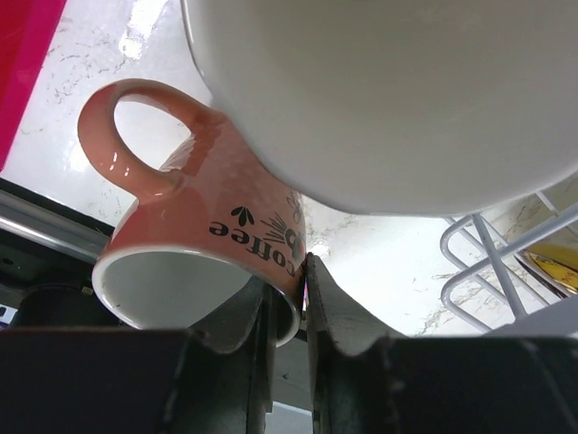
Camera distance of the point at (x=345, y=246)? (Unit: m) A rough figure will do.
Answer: 0.25 metres, roughly.
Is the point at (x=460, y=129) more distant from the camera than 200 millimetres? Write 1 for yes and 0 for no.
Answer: 0
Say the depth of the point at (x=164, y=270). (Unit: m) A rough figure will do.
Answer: 0.15 metres.
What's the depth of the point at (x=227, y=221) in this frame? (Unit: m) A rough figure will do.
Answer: It's about 0.11 metres away.
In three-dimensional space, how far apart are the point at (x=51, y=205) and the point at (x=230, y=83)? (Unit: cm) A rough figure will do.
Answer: The distance is about 22 centimetres.
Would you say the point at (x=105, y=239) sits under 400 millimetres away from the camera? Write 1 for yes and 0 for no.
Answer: 1
